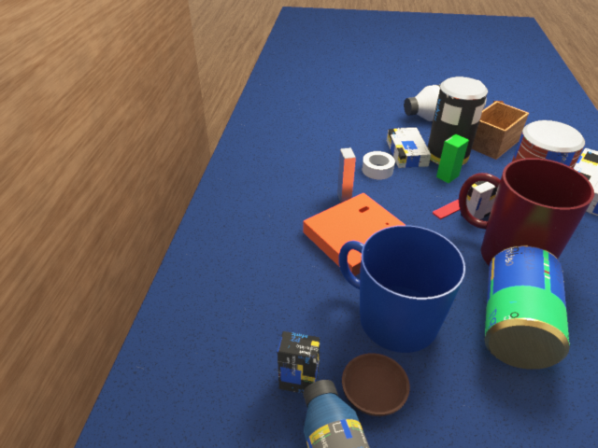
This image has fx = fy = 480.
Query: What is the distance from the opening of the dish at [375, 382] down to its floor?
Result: 0.4 inches.
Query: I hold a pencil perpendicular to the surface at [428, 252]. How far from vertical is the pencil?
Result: 86 deg.
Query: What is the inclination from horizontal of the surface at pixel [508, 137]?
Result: 90 deg.
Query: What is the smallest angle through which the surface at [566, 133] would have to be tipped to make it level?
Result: 0 deg.
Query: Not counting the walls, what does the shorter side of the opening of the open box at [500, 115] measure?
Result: 2.0 inches.
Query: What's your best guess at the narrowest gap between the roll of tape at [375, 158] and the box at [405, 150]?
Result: 0.4 inches.
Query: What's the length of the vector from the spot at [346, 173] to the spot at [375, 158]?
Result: 4.7 inches.
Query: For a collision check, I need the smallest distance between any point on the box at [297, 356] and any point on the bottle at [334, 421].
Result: 0.3 inches.
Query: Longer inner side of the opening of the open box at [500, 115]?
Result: 2.9 inches.
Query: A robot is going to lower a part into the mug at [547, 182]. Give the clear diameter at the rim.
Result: 3.5 inches.
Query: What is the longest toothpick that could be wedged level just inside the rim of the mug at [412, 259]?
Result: 3.8 inches.
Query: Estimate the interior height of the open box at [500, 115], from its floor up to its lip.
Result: 2.0 inches.
